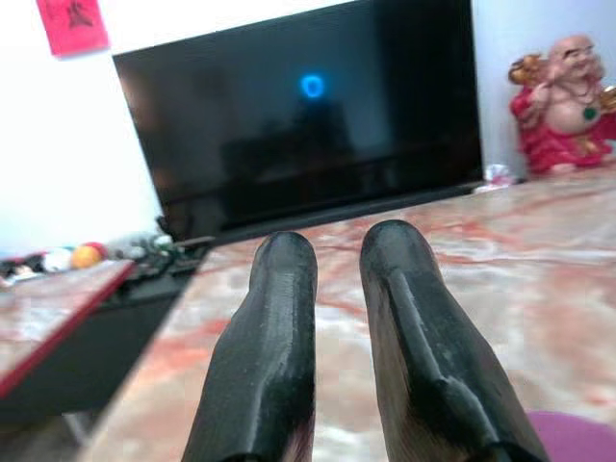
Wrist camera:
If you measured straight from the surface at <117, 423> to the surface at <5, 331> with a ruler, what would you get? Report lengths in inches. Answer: 15.7 inches
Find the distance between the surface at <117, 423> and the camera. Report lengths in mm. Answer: 375 millimeters
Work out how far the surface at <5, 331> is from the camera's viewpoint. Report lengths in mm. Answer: 627 millimeters
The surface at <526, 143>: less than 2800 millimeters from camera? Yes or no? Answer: yes
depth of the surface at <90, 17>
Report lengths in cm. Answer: 122.5 centimeters
